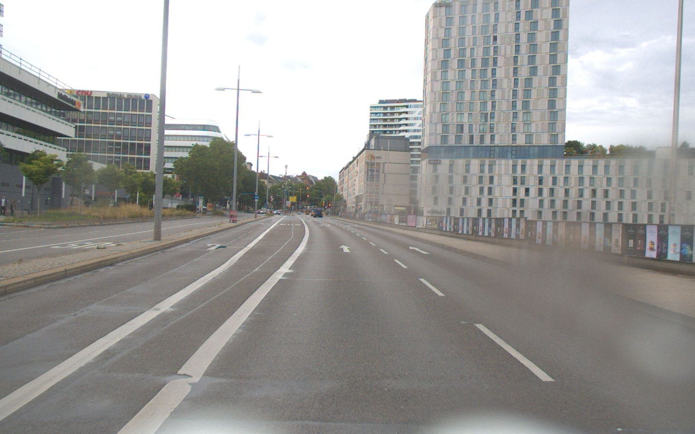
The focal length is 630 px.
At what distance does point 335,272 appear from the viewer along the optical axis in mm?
16776

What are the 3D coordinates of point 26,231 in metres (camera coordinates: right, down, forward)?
(-22.10, 0.90, 43.89)

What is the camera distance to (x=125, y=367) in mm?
6306

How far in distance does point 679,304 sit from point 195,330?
786 centimetres

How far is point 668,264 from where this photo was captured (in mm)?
16290

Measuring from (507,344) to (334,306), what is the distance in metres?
3.53

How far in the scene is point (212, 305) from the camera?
10.7 metres

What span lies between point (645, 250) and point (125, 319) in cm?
1401

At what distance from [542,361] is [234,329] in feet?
12.9

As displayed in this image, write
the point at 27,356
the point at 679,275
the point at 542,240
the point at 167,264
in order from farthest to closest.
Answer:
the point at 542,240 > the point at 167,264 > the point at 679,275 > the point at 27,356

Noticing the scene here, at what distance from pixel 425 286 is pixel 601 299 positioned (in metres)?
3.64

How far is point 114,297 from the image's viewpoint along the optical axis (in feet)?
37.8

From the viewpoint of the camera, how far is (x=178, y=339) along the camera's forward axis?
25.2 ft

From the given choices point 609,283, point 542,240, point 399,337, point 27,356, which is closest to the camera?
point 27,356

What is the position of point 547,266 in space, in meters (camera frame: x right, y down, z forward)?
(5.75, 1.35, 18.02)

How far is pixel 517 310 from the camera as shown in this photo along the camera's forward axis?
34.6ft

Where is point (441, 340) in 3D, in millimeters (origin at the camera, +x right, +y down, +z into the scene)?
(1182, 1484, 7972)

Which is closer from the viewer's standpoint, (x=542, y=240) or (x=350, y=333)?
(x=350, y=333)

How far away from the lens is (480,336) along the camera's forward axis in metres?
8.29

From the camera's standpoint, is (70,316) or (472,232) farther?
(472,232)

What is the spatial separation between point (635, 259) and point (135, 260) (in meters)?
14.8

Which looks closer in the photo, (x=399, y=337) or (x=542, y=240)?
(x=399, y=337)

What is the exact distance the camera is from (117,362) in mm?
6621
